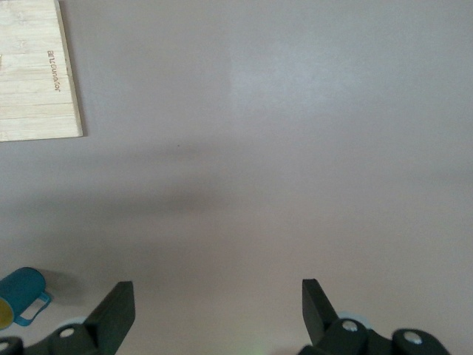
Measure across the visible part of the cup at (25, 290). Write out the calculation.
Physical span ≈ 11.6 cm
Edges: (25, 267), (25, 325)
Span in the image = 325 - 267 = 58 px
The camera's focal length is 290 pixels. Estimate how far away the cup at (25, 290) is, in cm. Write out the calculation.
Depth = focal length * physical span / span in the image = 290 * 11.6 / 58 = 58.0 cm
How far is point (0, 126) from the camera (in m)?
0.55
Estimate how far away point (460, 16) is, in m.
0.51
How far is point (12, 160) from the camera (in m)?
0.57
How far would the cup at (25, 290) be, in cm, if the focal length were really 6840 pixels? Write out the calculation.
Depth = focal length * physical span / span in the image = 6840 * 11.6 / 58 = 1368.0 cm
